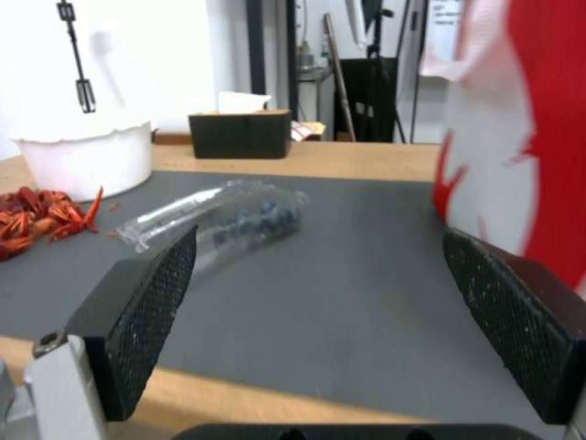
[request] Distance from camera to point (527, 194): does it exceed 0.53 meters?
[reply] no
[request] So how far away from us is point (336, 36) in this picture in metres?
[reply] roughly 2.642 meters
[request] How far does point (306, 222) sit from point (177, 213) in metres?
[reply] roughly 0.181 meters
[request] Need the farther of point (516, 269) and point (557, 54) from the camera.
[reply] point (557, 54)
[request] the depth at point (306, 222) in metres?
[reply] roughly 0.429 meters
[request] please estimate depth for point (229, 197)
Use metres.
[reply] roughly 0.425 meters
